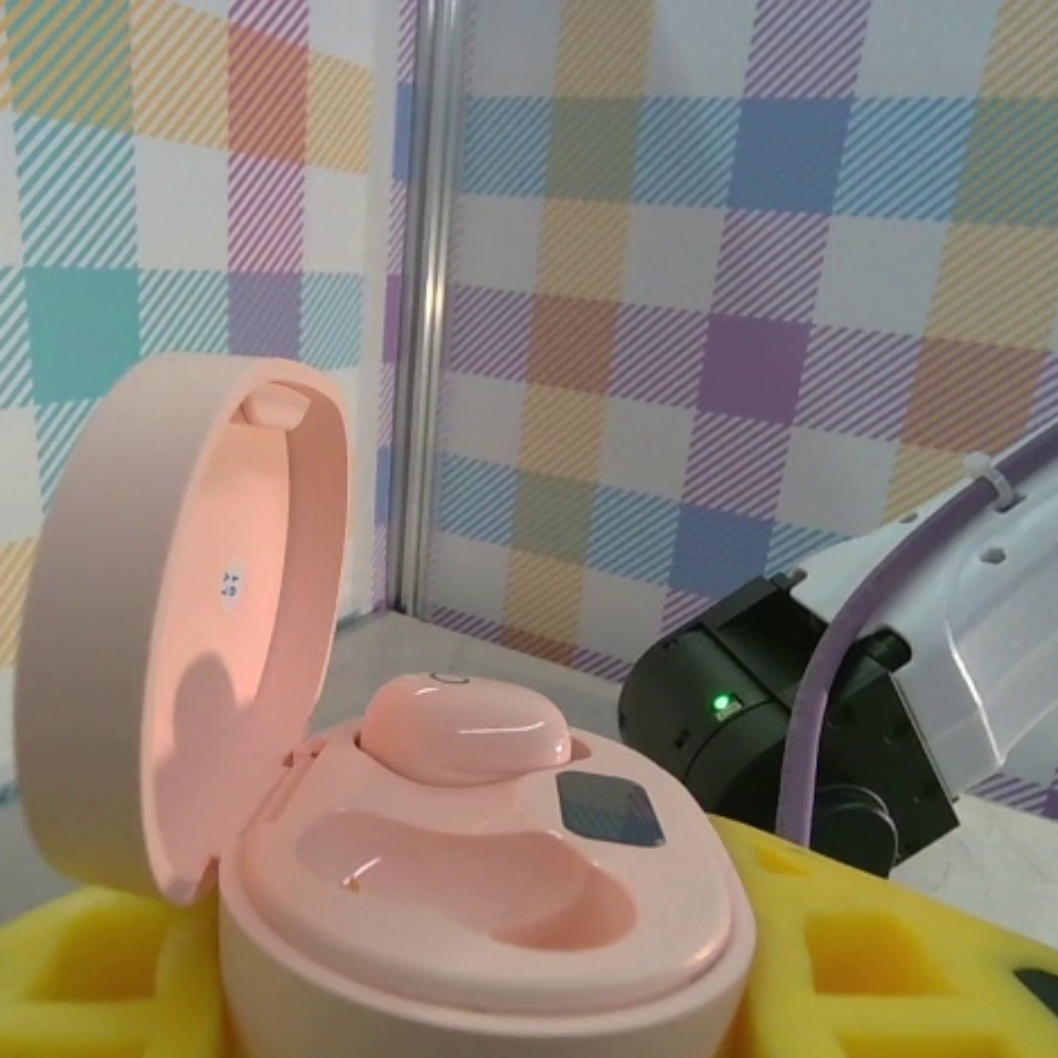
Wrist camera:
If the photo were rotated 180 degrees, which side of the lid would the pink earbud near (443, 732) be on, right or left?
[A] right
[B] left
B
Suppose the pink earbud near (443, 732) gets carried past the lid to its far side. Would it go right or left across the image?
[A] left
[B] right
A
